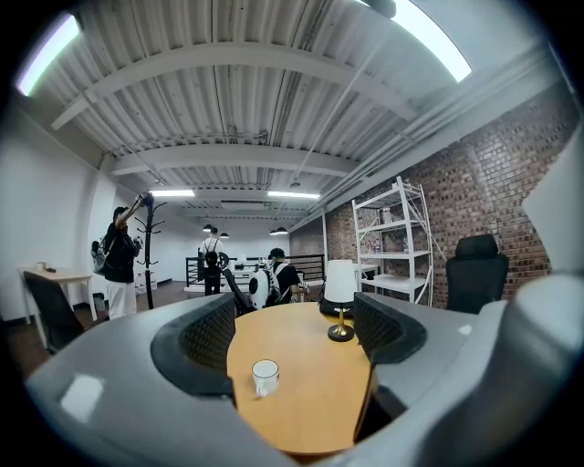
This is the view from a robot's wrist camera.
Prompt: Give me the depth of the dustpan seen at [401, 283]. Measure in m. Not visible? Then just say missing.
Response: missing

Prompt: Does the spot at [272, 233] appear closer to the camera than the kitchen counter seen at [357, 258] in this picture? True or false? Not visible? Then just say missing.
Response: missing

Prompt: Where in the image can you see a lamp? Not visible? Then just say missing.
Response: [338, 295]

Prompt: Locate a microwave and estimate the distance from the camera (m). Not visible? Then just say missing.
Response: missing

